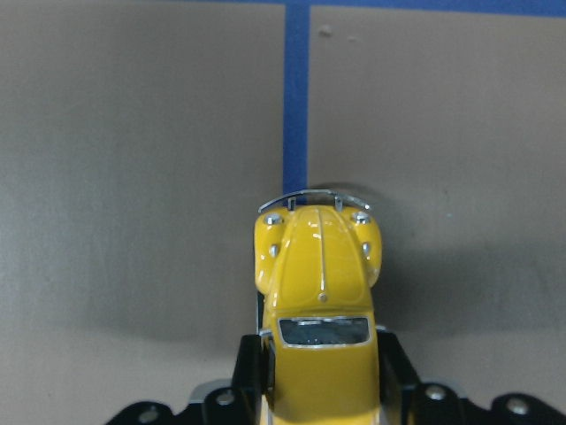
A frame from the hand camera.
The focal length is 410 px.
Depth reading at the blue tape lines located at x=296, y=98? In inches, please. 6.7
camera to point x=546, y=296 distance pls
In inches, please. 7.2
What depth would a depth sensor at the camera report for point x=288, y=87? In inches, please. 6.6
What's the z-distance of point x=112, y=194 from the camera? In inches, please. 6.7
What's the range from the camera to point x=329, y=87? In inches, please. 6.7
